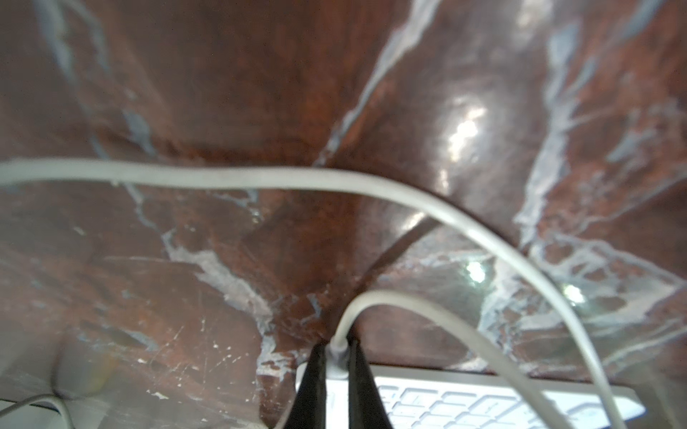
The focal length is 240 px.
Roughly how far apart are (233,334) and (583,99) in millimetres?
114

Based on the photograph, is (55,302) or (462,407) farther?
(462,407)

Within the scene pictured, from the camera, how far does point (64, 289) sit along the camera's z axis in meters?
0.081

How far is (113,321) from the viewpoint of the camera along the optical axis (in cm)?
9.2

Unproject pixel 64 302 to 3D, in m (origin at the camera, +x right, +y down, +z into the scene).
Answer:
(-0.097, 0.029, 0.086)

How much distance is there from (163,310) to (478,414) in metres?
0.153

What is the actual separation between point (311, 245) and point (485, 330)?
0.068 meters

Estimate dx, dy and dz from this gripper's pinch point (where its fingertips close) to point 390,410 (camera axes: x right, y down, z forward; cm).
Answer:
(2.8, 4.3, 2.9)

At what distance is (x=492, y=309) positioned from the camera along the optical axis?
7.5 centimetres

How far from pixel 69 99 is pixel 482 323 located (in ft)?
0.378

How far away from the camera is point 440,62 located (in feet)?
0.120

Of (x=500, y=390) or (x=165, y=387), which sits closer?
(x=500, y=390)

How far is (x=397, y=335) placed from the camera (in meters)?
0.087

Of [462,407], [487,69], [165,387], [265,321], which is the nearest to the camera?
[487,69]

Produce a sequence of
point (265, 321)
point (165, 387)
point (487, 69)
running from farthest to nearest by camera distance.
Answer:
1. point (165, 387)
2. point (265, 321)
3. point (487, 69)

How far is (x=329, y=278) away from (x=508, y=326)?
0.063 meters

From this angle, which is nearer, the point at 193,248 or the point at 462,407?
the point at 193,248

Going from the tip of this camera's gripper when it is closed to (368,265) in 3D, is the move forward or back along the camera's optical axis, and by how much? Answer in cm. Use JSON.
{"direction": "back", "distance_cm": 3.0}

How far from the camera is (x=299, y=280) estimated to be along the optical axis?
2.80 inches

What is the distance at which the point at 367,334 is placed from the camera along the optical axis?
0.288 ft

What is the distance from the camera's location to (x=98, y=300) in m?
0.084

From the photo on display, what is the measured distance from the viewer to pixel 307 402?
0.215 ft

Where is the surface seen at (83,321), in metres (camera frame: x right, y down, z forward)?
(-0.099, 0.039, 0.094)

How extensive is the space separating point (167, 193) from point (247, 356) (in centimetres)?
8.1

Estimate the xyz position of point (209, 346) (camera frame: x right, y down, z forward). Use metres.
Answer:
(-0.053, 0.051, 0.101)

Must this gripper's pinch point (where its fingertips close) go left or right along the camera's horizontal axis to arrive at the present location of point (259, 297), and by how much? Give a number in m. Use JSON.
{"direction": "left", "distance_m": 0.025}

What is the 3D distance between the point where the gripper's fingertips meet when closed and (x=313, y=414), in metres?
0.034
